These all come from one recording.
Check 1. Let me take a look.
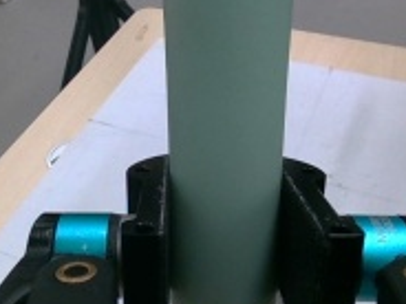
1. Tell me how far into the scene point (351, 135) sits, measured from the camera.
The depth is 555 mm.
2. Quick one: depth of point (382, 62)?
Approximately 657 mm.
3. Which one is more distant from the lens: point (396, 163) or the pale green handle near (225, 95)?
Point (396, 163) sits farther back.
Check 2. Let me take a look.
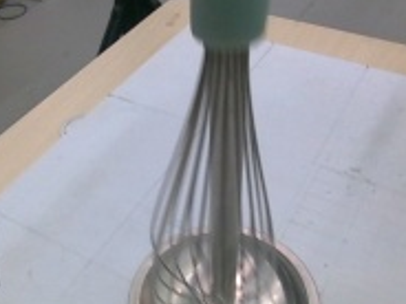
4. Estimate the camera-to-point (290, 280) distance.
It's roughly 382 mm from the lens.
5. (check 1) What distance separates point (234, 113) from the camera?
Estimated at 82 mm.
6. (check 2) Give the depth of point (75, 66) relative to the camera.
Point (75, 66) sits about 1732 mm away.
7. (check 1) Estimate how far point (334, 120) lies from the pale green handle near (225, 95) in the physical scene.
Estimated: 515 mm.
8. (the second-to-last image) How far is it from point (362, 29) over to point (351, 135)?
Straight line: 1308 mm.
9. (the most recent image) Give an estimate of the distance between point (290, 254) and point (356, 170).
Just about 128 mm.
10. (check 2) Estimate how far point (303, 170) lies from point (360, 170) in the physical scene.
Approximately 56 mm.
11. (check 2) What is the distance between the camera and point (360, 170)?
I'd estimate 479 mm.
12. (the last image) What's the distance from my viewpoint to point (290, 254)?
Its depth is about 401 mm.
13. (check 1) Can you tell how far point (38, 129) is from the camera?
The camera is 599 mm from point (38, 129).
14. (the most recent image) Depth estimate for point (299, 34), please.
Around 680 mm.
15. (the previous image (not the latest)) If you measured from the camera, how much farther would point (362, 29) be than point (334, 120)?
1161 mm behind.
